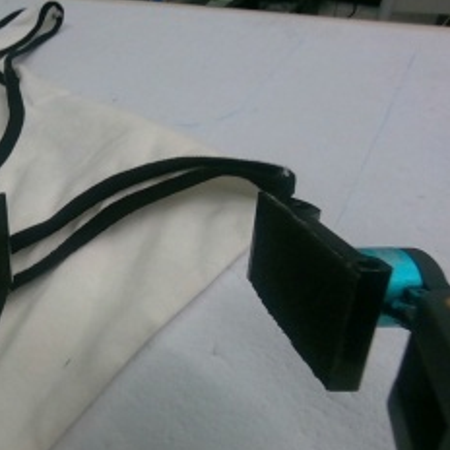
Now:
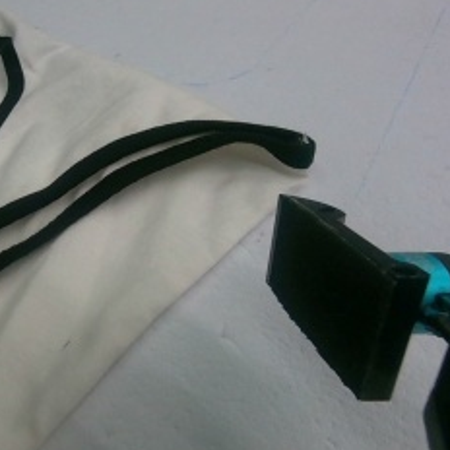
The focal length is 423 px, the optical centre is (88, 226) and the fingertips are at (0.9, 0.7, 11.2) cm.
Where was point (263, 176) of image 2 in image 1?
[249, 207]
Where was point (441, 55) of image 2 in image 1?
[412, 95]
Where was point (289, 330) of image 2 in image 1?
[275, 347]
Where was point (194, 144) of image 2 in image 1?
[184, 178]
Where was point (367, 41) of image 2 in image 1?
[344, 84]
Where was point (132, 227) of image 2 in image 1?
[129, 255]
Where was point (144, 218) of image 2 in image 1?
[139, 246]
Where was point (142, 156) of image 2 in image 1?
[137, 189]
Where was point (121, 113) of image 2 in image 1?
[117, 151]
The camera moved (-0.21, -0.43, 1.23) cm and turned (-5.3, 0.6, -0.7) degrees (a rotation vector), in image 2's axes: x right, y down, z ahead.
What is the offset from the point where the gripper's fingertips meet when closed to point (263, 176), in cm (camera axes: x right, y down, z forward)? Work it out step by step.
Same point in image 1: (249, 207)
Lens distortion: small
Without the rotation = (249, 207) rotated by (5.3, -0.6, 0.7) degrees = (246, 170)
Disparity in x = 246 − 263 = -17 px
Pixels from centre = 246 − 88 = 158 px
Depth = (focal length × move right − pixels from centre × move ahead) / disparity = (423 × (-0.21) − 158 × 1.23) / (-17) = (-88.83 − 194.34) / (-17) = -283.17 / (-17) = 16.7 cm
Right of the camera = (x − centre x) × depth / focal length = (263 − 88) × 16.7 / 423 = 6.9 cm
Down from the camera = (y − centre y) × depth / focal length = (176 − 226) × 16.7 / 423 = -2.0 cm
Offset = (right, down, depth) − fingertips = (6.9, -2.0, 16.7) − (0.9, 0.7, 11.2) = (6.0, -2.7, 5.5) cm
Is that point where the fingertips would close? no
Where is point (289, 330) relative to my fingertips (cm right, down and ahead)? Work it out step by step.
Same point in image 1: (275, 347)
Lens distortion: small
Without the rotation = (275, 347) rotated by (5.3, -0.6, 0.7) degrees = (265, 307)
Disparity in x = 265 − 289 = -24 px
Pixels from centre = 265 − 88 = 177 px
Depth = (focal length × move right − pixels from centre × move ahead) / disparity = (423 × (-0.21) − 177 × 1.23) / (-24) = (-88.83 − 217.71) / (-24) = -306.54 / (-24) = 12.8 cm
Right of the camera = (x − centre x) × depth / focal length = (289 − 88) × 12.8 / 423 = 6.1 cm
Down from the camera = (y − centre y) × depth / focal length = (330 − 226) × 12.8 / 423 = 3.1 cm
Offset = (right, down, depth) − fingertips = (6.1, 3.1, 12.8) − (0.9, 0.7, 11.2) = (5.2, 2.4, 1.6) cm
Is that point where the fingertips would close? no
